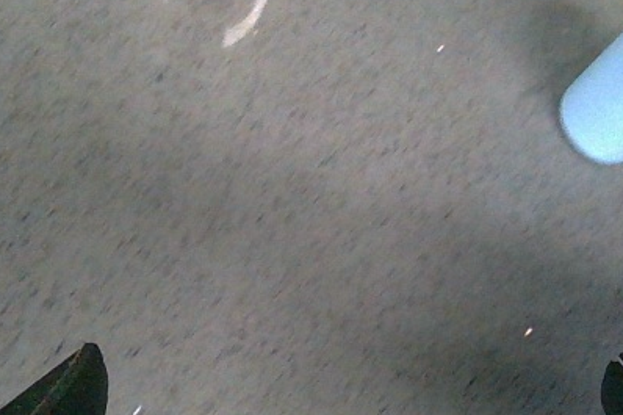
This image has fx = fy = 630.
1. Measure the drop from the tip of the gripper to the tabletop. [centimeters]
The drop is 17.9 centimetres.
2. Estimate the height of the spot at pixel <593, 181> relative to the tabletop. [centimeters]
Its height is 0.0 centimetres.
